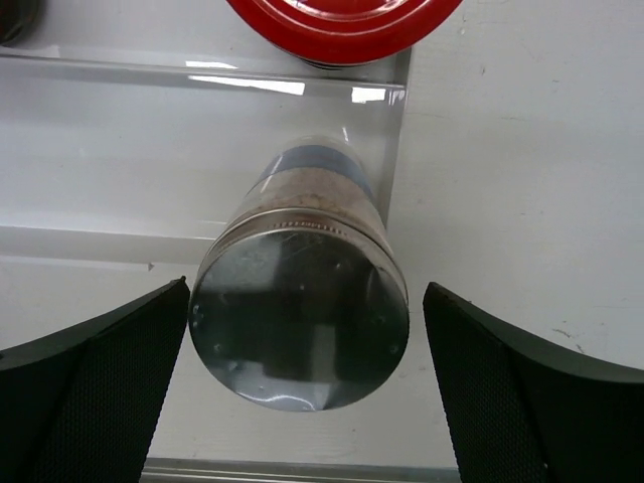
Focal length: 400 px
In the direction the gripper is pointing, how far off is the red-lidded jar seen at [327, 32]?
0.012 meters ahead.

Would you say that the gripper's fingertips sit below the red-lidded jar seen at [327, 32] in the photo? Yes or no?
Yes.

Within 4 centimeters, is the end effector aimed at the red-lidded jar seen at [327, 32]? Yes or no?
No

